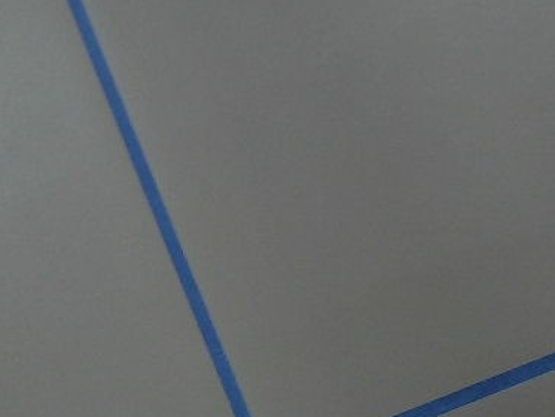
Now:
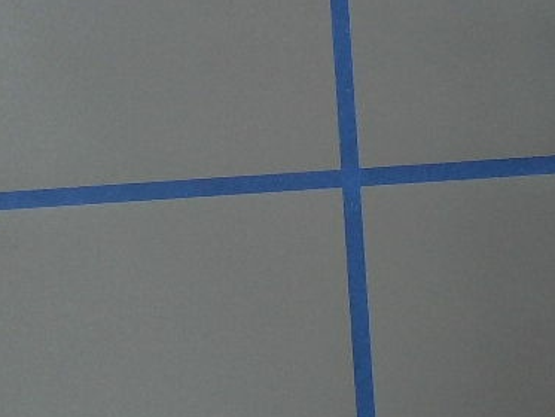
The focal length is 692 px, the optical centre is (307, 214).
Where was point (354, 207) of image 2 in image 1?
out of view
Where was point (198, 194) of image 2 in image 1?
out of view
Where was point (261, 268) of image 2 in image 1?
out of view
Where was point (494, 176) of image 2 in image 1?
out of view
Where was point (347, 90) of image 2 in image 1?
[239, 402]
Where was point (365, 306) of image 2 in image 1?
out of view
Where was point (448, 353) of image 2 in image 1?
out of view
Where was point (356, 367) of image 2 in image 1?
out of view
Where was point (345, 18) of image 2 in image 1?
[219, 342]
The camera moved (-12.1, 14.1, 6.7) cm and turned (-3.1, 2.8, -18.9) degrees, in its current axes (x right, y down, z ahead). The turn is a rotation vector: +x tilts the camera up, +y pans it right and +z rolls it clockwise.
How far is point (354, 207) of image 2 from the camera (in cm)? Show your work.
Same point in image 1: out of view, so can't triangulate
Estimated depth ≈ 37.8 cm
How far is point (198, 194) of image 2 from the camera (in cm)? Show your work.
Same point in image 1: out of view, so can't triangulate
Estimated depth ≈ 38.3 cm
